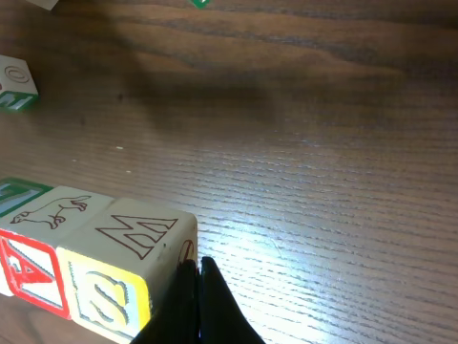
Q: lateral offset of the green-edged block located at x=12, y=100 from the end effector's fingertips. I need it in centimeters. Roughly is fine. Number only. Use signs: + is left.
+14
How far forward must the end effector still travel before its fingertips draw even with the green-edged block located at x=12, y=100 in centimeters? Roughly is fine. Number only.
16
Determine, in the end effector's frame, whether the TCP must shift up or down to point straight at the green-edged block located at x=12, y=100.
up
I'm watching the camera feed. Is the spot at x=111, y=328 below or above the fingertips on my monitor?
below
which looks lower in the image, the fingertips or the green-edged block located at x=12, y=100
the fingertips
